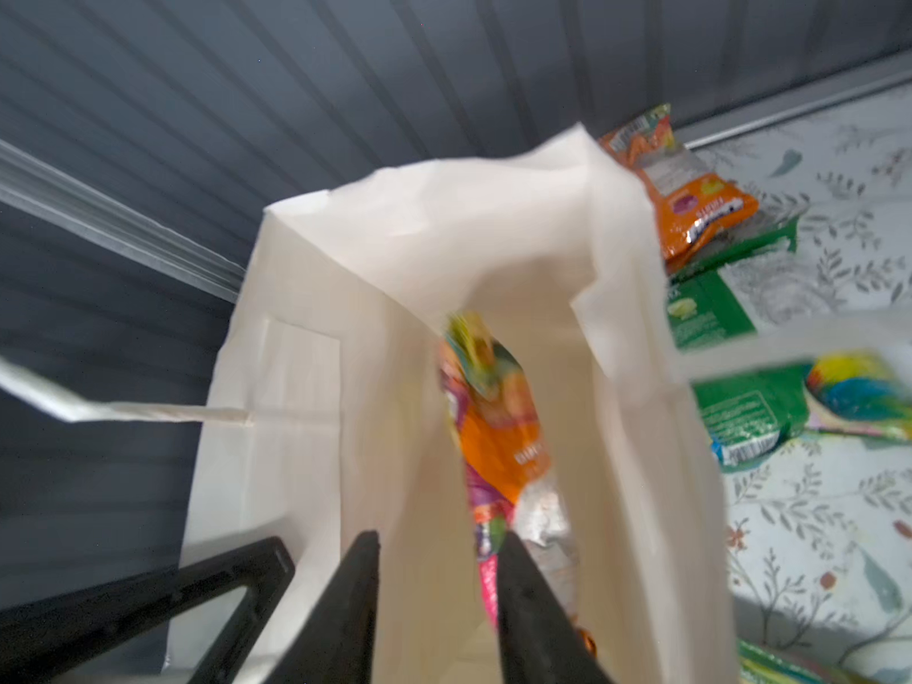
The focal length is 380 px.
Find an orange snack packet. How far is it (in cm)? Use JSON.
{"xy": [703, 205], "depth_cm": 30.6}
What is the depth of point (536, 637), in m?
0.062
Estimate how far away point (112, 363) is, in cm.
51.9
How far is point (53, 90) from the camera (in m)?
0.370
